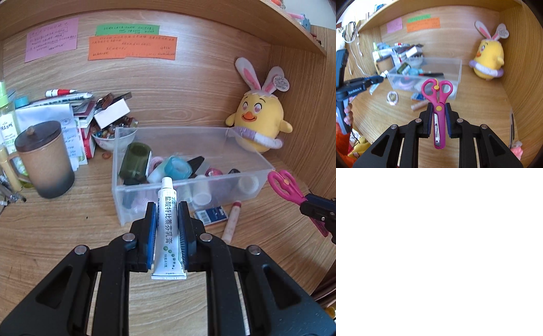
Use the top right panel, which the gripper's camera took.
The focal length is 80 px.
* **distance camera to point x=436, y=44 (m):** 0.406
* **measured distance point x=485, y=98 to point x=383, y=127 (m):** 0.333
* **point x=383, y=127 vs point x=447, y=23 closest:** point x=383, y=127
* **point x=396, y=126 compared to point x=436, y=40, nearer:** point x=396, y=126
* **depth of point x=416, y=45 (m):** 0.387
* **point x=485, y=98 depth (m):** 0.230
